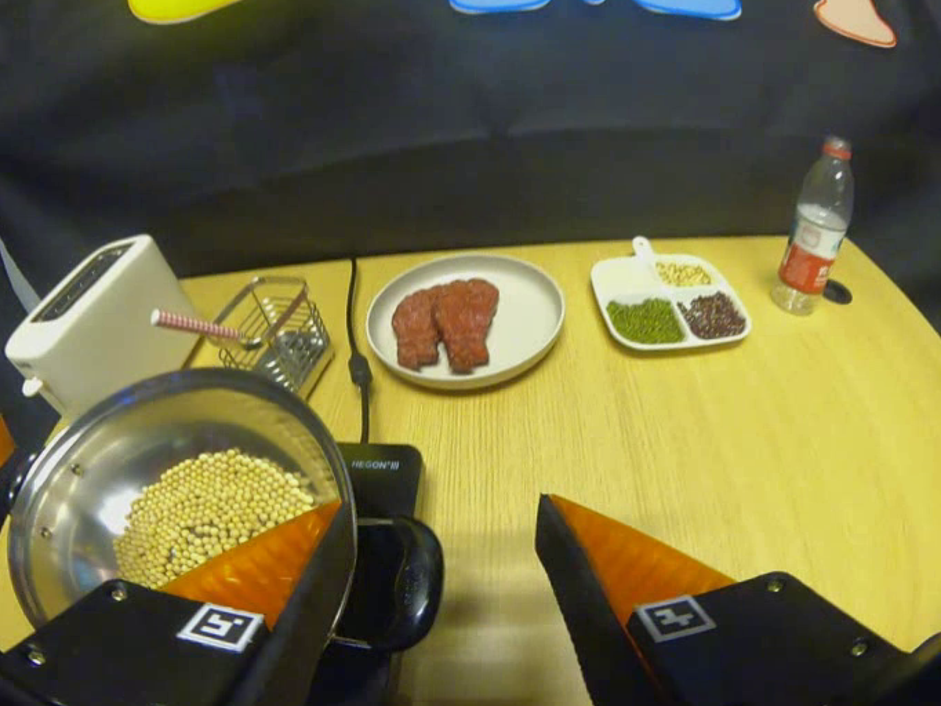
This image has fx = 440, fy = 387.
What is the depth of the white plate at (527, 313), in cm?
44.9
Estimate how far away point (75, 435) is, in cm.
23.0
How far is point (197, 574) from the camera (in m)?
0.088
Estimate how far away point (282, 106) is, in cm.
43.4
